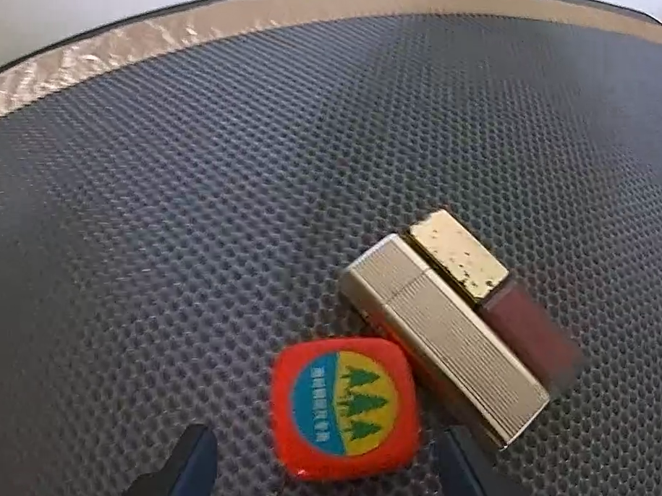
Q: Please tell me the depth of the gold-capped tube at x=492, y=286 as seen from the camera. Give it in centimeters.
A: 15.6 cm
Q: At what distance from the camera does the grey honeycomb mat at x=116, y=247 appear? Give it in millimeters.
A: 170 mm
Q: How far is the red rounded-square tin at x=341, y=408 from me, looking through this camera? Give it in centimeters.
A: 13.7 cm
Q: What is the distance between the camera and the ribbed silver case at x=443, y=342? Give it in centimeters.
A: 14.6 cm
